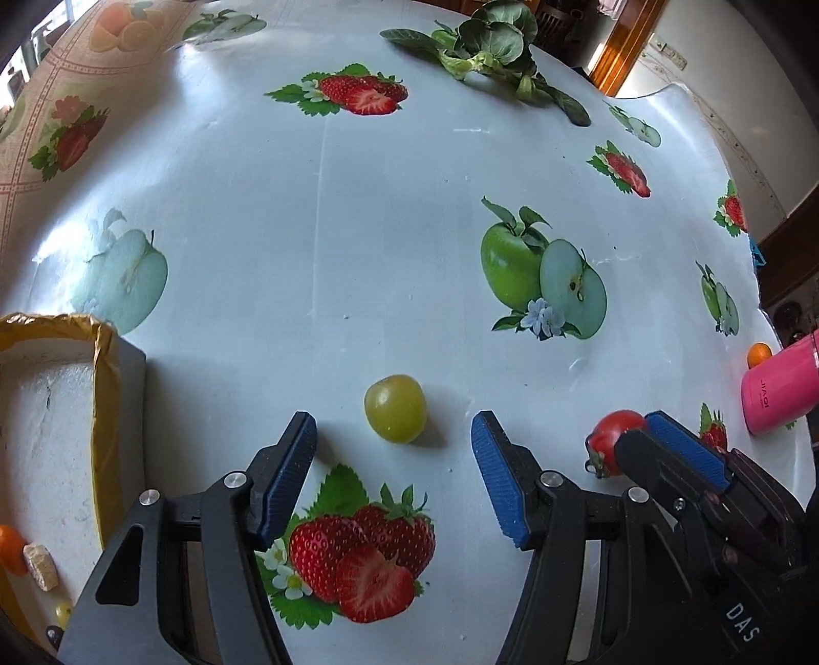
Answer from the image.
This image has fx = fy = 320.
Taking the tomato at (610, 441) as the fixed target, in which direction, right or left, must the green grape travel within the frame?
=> right
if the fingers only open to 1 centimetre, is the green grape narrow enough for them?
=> no
